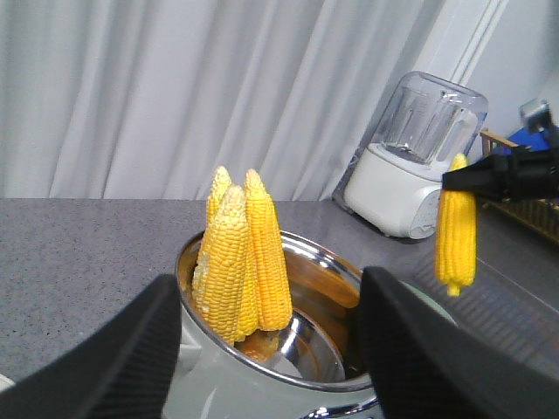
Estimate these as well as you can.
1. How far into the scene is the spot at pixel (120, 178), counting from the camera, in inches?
29.3 inches
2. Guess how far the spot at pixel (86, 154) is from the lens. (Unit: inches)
27.0 inches
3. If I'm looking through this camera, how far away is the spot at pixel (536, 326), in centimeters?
86.8 centimeters
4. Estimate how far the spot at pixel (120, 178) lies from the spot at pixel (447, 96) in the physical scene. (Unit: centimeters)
70.8 centimeters
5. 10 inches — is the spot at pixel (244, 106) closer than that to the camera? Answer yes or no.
no
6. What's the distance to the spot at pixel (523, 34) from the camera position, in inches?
45.2 inches
